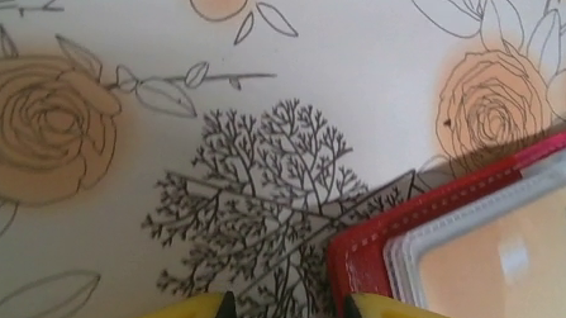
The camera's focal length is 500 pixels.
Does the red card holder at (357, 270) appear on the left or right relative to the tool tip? Right.
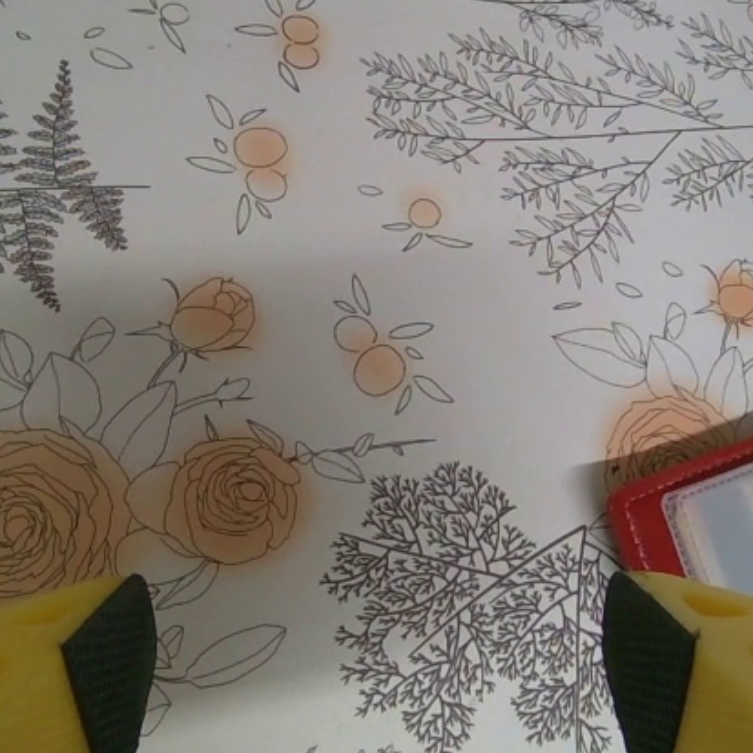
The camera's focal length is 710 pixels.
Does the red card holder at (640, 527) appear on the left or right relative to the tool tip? Right.
